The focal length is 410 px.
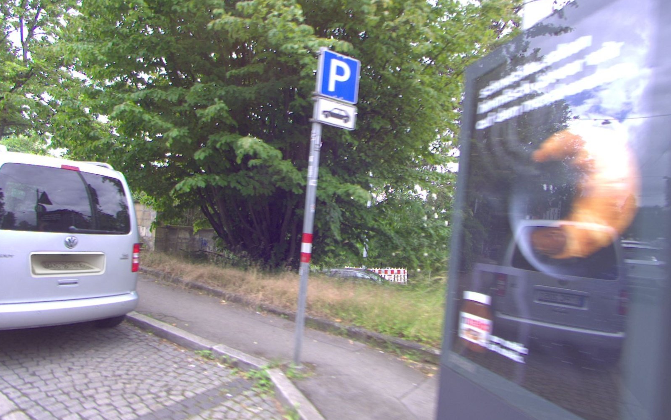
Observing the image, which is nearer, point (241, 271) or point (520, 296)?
point (520, 296)

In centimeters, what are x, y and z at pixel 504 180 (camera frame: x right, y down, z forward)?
(95, -16, 238)

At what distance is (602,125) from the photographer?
1.85m

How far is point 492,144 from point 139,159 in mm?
7696

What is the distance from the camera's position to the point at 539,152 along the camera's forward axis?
216 cm

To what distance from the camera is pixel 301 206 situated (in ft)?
26.8

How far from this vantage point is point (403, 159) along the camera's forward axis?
10645mm

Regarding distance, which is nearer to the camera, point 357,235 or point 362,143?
point 362,143

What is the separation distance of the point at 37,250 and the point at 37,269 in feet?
0.89

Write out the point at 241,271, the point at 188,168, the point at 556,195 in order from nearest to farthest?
the point at 556,195 → the point at 241,271 → the point at 188,168

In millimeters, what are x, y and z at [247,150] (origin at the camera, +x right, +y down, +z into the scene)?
(-1028, -660, 4813)

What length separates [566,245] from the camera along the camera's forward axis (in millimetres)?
1962

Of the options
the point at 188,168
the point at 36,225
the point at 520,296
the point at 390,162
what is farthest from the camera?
the point at 390,162

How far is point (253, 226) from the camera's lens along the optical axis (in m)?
9.97

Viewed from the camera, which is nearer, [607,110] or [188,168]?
[607,110]

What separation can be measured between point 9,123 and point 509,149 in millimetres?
21050

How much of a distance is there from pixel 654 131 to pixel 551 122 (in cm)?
54

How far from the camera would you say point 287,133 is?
800 cm

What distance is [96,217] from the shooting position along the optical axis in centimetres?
499

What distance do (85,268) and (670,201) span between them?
4.37 meters

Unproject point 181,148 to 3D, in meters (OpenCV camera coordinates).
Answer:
(-2.63, -1.00, 7.01)

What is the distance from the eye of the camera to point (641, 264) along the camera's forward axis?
5.29 ft

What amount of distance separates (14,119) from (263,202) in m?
15.0
